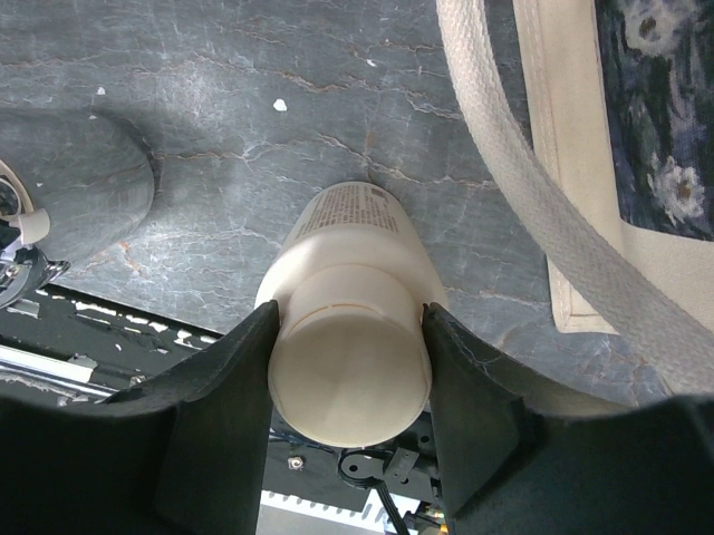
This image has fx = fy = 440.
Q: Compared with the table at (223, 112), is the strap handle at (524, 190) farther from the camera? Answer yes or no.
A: No
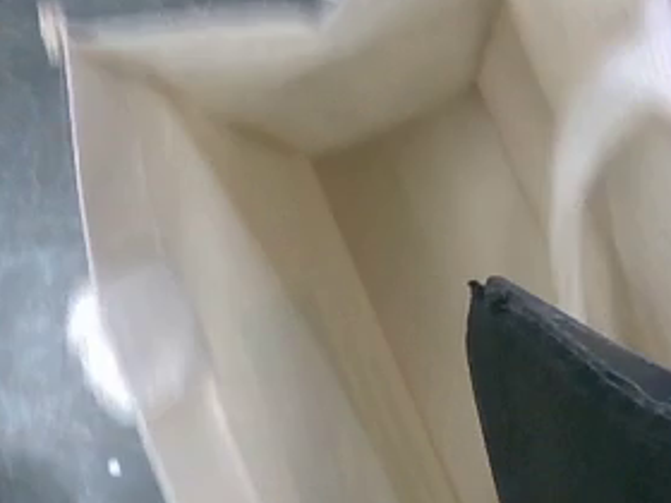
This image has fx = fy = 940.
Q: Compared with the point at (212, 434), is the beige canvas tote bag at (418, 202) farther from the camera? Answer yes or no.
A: Yes
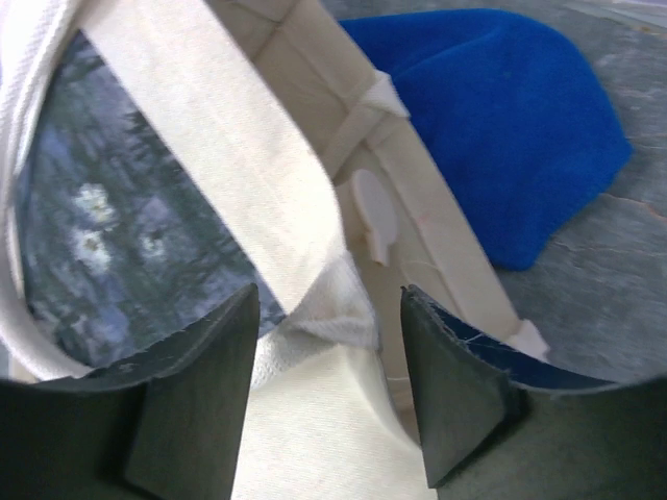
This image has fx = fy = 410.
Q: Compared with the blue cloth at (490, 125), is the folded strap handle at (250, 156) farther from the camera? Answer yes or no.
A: No
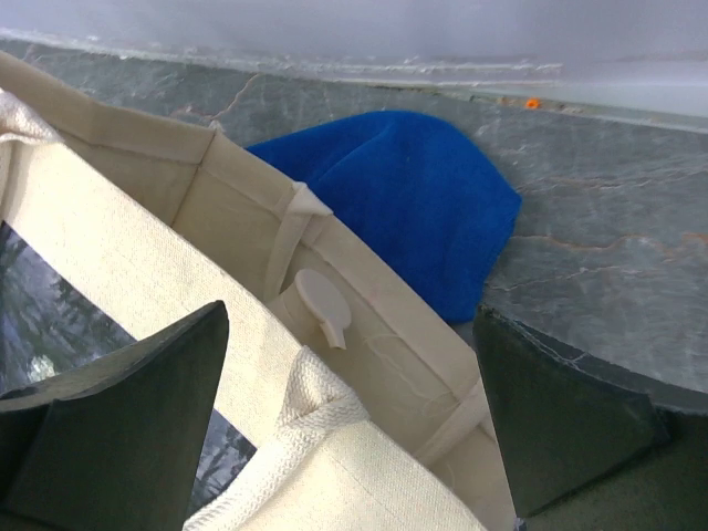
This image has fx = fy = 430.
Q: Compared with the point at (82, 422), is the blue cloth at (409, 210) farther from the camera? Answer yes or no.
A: Yes
